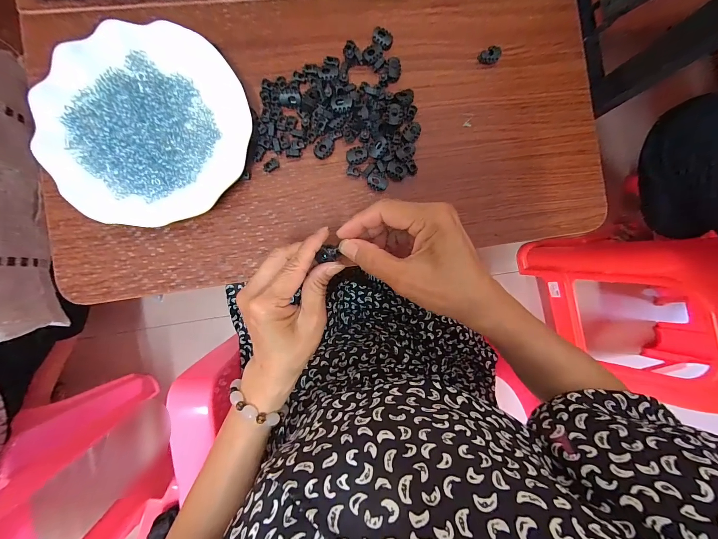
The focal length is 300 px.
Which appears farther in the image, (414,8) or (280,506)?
(414,8)

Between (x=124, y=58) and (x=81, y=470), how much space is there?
2.988ft

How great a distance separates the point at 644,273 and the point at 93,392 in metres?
1.153

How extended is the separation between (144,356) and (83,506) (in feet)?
1.180

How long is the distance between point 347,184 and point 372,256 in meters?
0.125

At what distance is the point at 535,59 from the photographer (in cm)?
33.9

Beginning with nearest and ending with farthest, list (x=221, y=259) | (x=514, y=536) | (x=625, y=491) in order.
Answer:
(x=514, y=536)
(x=625, y=491)
(x=221, y=259)

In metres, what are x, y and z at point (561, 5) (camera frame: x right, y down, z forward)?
(0.226, -0.295, 0.340)

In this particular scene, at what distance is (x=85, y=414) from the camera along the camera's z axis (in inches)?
23.85

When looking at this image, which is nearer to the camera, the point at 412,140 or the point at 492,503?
the point at 492,503

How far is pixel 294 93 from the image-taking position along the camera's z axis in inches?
12.09

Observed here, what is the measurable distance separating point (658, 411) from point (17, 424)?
85.4 centimetres

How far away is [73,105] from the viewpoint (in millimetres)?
274

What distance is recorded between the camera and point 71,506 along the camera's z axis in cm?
70.5

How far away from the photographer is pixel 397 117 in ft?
1.018

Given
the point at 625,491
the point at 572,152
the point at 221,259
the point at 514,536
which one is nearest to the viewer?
the point at 514,536

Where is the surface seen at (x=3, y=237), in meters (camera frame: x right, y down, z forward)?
(-0.429, -0.038, 0.368)

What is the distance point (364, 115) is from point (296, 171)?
0.089 m

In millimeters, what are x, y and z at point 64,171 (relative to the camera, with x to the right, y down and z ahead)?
(-262, -87, 271)

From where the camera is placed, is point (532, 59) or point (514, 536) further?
point (532, 59)

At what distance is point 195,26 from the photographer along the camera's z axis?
0.314 metres

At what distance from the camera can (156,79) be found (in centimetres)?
28.9

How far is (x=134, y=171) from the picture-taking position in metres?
0.282
